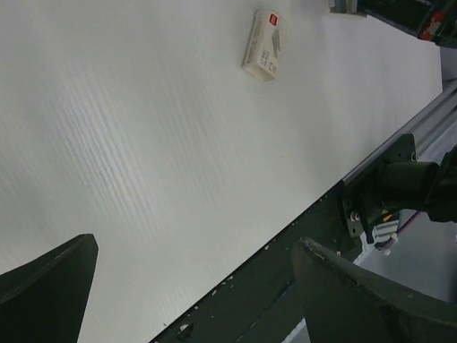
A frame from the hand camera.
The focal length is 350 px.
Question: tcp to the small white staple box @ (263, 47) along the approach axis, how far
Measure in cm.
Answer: 21.8 centimeters

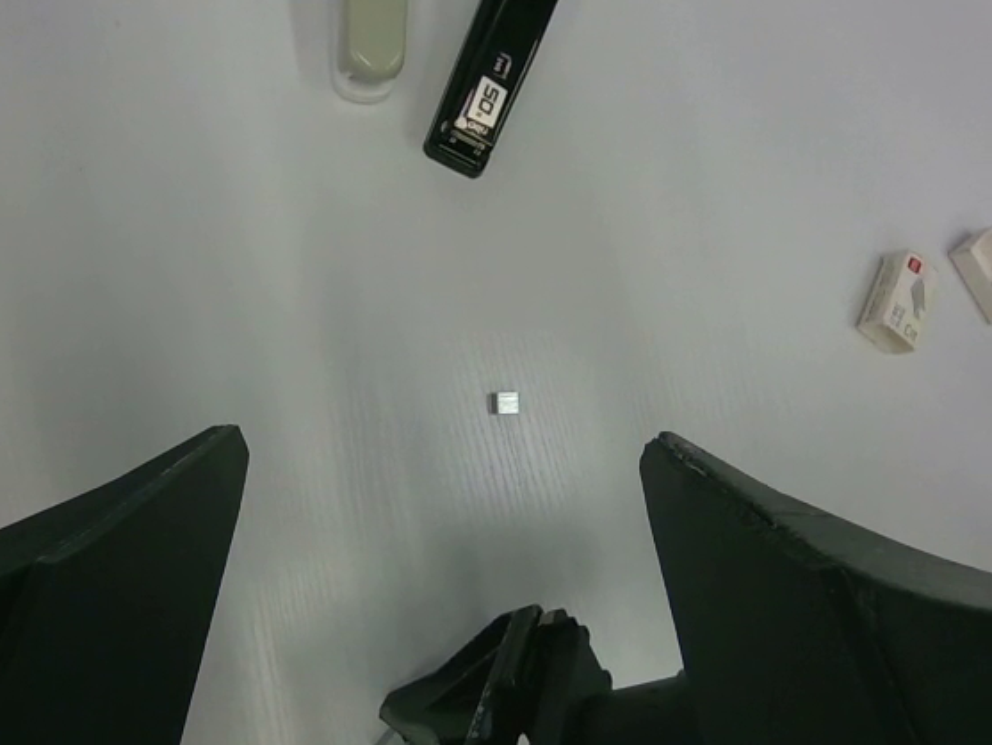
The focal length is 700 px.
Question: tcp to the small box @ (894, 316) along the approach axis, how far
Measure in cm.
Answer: 19.5 centimeters

